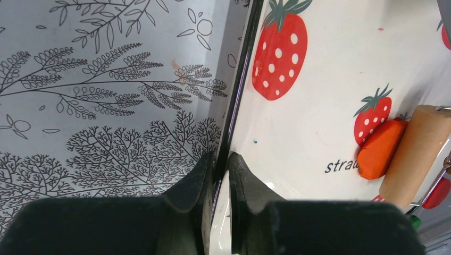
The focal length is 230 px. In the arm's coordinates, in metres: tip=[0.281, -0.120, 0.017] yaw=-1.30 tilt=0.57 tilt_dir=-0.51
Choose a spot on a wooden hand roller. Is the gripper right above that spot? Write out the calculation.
Wooden hand roller: pixel (428, 130)
Where the gripper would land: (222, 158)
Gap right in the picture ≈ 0.197 m
Gap up in the picture ≈ -0.011 m (measured in the arm's xy plane; from this camera angle, the point appears above the landing spot)
Picture right, in the arm's axes = (cos(yaw), sin(yaw)) = (cos(-1.30), sin(-1.30)) = (0.267, -0.964)
Picture up, in the arm's axes = (-sin(yaw), cos(yaw)) = (0.964, 0.267)
Move = gap right * picture right + gap up * picture up = 0.197 * (0.267, -0.964) + (-0.011) * (0.964, 0.267) = (0.042, -0.193) m
Target = tip + move = (0.281, -0.120) + (0.042, -0.193) = (0.323, -0.313) m
Distance to move = sqrt(0.042^2 + (-0.193)^2) = 0.198 m
Lined up (within 0.02 m)? 0.198 >= 0.02, so no
